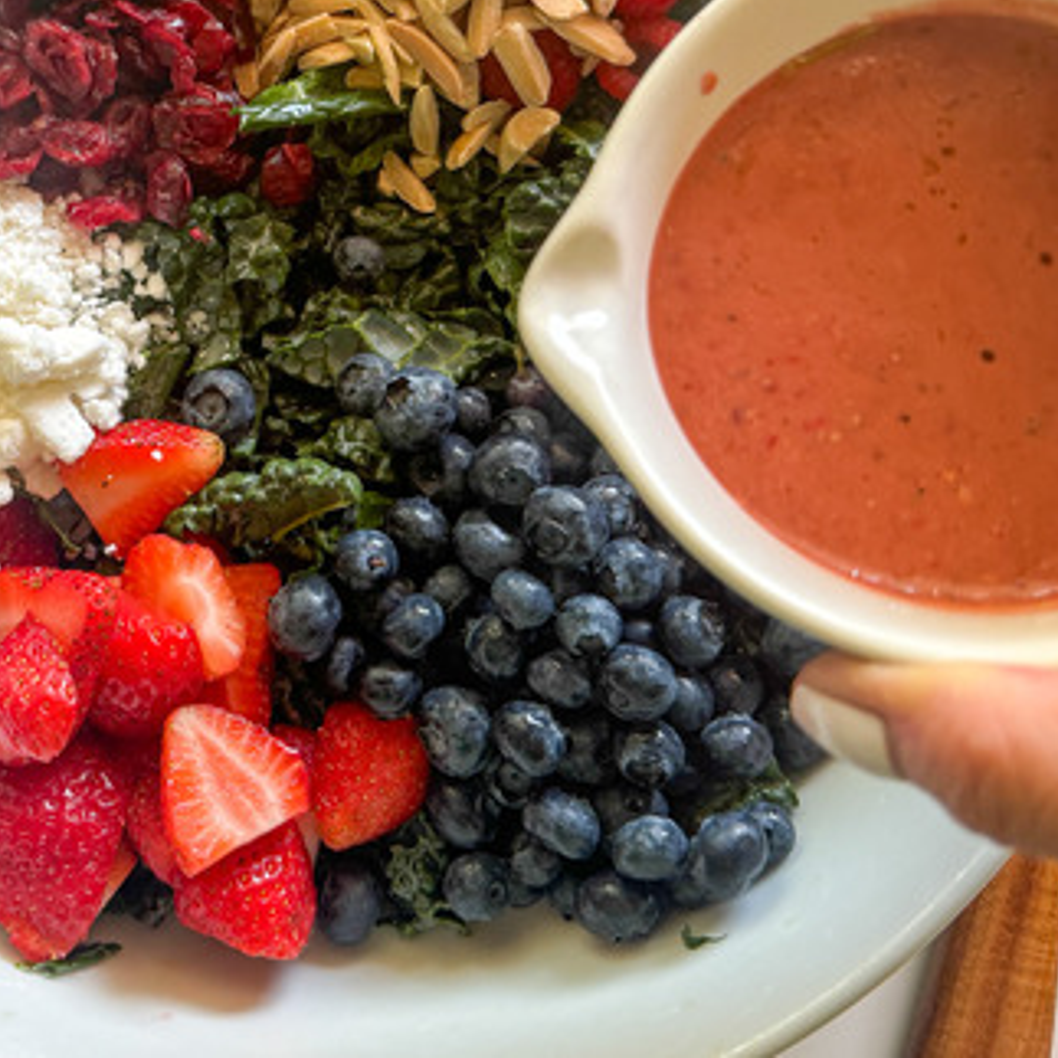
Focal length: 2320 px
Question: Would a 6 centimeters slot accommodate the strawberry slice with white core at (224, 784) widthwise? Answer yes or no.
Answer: Yes.

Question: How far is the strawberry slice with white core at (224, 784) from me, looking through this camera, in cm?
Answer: 34.9 centimeters.

